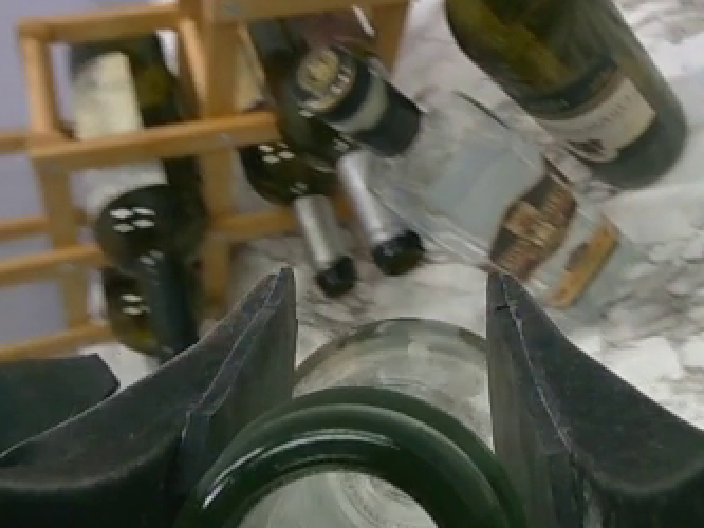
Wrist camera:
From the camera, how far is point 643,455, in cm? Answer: 7.1 cm
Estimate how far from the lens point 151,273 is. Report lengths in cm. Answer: 53.1 cm
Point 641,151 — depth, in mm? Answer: 478 mm
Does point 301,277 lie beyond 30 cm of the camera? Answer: yes
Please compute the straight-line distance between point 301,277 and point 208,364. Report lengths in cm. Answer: 57.2 cm
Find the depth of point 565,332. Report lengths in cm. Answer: 52.9 cm
